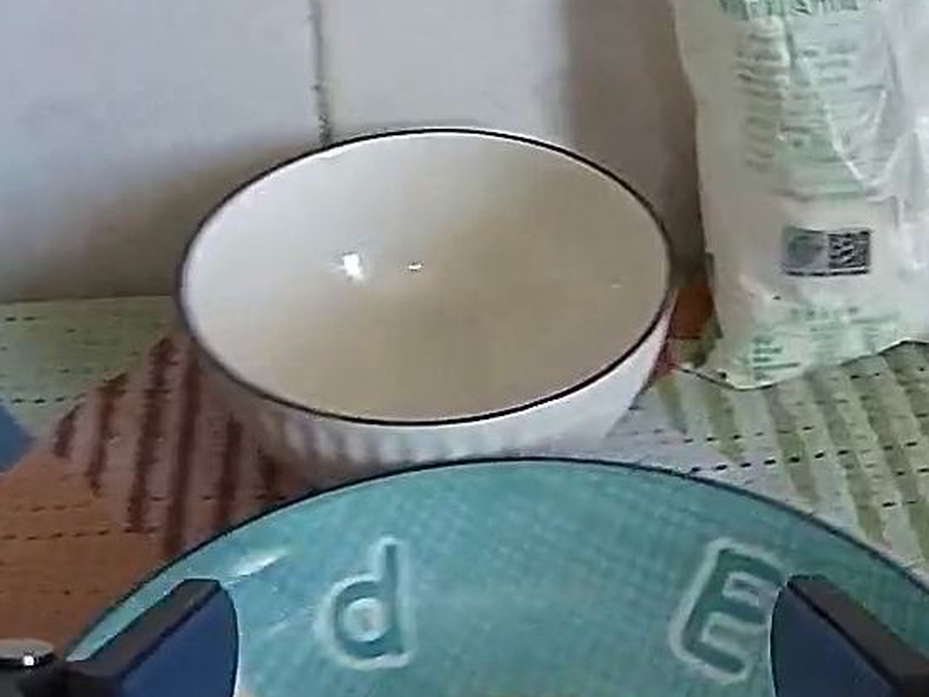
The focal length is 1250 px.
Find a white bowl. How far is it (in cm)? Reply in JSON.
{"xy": [401, 300], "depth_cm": 34.0}
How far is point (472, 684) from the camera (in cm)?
25.0
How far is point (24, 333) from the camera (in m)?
0.37
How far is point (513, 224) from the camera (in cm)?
34.2
